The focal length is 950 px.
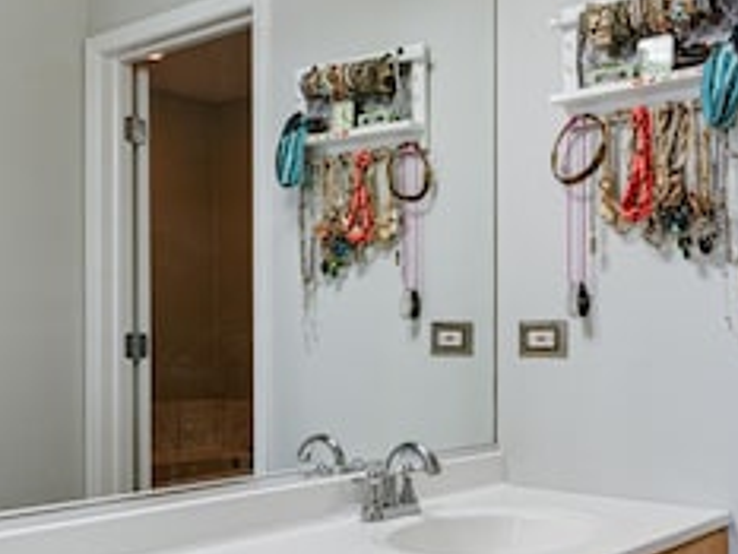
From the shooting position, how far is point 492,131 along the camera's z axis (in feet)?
7.22

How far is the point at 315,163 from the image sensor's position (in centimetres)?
199

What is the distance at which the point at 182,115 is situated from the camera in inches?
67.8

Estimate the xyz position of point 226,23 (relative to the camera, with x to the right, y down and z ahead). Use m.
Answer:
(-0.25, -0.46, 1.79)

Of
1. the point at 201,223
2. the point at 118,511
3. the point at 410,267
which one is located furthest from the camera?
the point at 410,267

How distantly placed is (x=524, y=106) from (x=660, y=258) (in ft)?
1.60

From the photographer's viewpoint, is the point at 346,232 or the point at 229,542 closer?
the point at 229,542

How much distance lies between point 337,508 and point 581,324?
653 mm

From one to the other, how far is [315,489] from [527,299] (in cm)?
67

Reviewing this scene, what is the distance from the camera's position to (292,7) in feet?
6.34

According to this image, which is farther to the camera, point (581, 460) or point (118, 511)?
point (581, 460)

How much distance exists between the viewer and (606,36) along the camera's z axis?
6.52ft

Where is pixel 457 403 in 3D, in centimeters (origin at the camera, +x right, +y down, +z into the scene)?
(21, 29, 213)

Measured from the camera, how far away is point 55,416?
148 centimetres

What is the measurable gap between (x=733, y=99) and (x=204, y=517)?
120cm

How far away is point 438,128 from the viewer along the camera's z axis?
2143mm

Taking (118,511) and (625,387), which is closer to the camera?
(118,511)

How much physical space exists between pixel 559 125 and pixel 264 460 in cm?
95

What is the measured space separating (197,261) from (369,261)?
17.9 inches

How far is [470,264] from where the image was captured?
7.15 ft

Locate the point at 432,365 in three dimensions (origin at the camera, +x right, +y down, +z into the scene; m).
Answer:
(0.15, 0.20, 2.11)

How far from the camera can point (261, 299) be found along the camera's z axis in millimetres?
1874

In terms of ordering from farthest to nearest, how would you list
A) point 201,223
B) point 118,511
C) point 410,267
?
point 410,267 > point 201,223 > point 118,511
